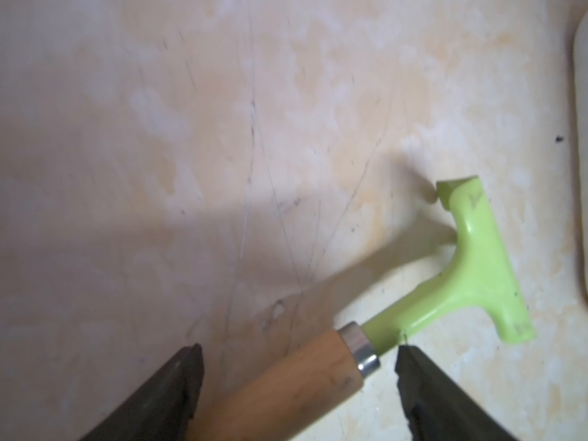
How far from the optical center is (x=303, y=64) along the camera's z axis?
123mm

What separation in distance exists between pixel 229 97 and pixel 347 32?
2.83 inches

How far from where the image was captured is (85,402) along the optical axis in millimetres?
94

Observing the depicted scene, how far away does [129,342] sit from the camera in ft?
0.324

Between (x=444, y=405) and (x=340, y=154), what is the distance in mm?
99

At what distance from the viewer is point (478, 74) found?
0.500 feet

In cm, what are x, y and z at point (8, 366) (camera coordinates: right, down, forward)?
(-9.9, 4.8, 8.9)

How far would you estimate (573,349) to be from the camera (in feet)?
0.537

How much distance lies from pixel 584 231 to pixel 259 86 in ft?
0.737

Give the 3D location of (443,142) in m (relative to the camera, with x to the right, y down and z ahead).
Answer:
(0.087, -0.042, 0.143)

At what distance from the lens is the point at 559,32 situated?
0.571ft

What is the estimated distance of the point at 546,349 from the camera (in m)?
0.158

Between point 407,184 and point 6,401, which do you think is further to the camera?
point 407,184

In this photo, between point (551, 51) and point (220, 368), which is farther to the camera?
point (551, 51)

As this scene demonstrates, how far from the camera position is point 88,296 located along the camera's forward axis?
0.096m

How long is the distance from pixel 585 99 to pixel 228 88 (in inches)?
8.98

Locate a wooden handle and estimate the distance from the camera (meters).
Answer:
(294, 389), 0.090 meters

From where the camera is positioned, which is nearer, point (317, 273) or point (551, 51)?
point (317, 273)
